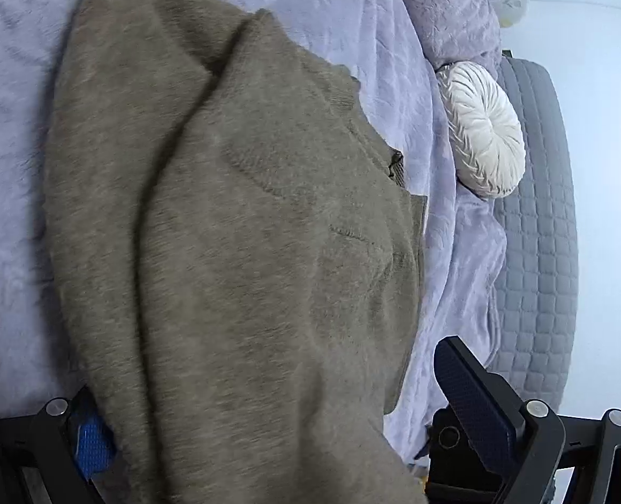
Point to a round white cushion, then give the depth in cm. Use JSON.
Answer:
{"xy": [487, 129], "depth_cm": 67.9}

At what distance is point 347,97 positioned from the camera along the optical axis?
211 millimetres

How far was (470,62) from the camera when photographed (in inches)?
27.37

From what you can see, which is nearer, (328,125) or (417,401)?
(328,125)

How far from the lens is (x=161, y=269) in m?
0.090

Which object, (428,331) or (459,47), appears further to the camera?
(459,47)

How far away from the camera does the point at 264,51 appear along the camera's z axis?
4.94 inches

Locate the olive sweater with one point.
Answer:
(241, 252)

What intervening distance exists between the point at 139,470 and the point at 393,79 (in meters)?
0.414

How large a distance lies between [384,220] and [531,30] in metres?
2.055

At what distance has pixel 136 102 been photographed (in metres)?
0.089

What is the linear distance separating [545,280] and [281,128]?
1.253m

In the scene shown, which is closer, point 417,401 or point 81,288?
point 81,288

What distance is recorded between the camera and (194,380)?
0.089 metres

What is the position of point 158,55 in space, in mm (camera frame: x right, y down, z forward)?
(-53, -69, 93)

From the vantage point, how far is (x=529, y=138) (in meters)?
1.099

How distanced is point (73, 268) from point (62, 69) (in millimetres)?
58

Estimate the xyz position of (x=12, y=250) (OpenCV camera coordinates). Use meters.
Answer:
(-0.085, 0.000, 0.066)

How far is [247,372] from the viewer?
0.340 feet
